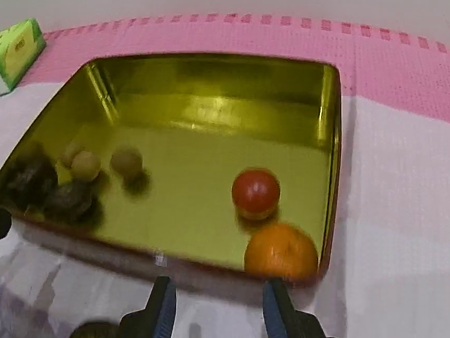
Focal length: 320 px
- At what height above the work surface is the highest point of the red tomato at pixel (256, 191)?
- Around 2.7 cm
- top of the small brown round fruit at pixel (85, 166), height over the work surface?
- Around 2.2 cm
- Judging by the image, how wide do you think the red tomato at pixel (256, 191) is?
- Around 2.9 cm
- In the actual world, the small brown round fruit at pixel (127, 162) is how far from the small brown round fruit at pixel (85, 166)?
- Around 3.5 cm
